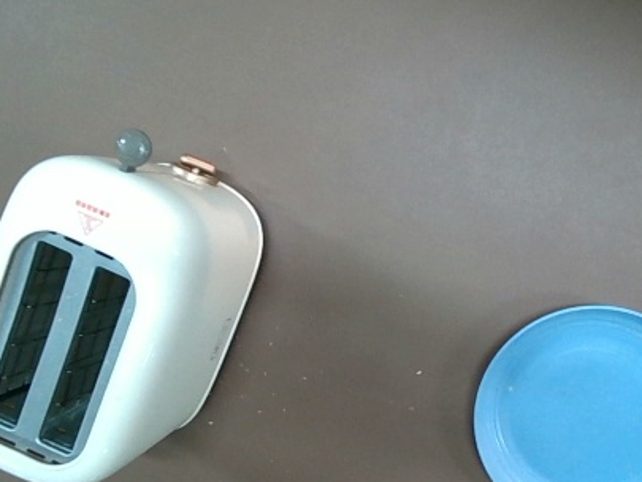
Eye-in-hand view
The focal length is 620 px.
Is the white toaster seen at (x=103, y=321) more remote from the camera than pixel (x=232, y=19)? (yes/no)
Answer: no
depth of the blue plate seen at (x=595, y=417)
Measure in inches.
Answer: Approximately 19.5 in.
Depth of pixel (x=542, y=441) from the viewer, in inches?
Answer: 19.9 in or so.
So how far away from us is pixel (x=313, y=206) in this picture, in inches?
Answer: I'd say 21.4 in.
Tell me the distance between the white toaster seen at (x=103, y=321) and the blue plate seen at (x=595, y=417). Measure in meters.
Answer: approx 0.401 m
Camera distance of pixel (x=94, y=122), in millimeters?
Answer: The depth is 581 mm.
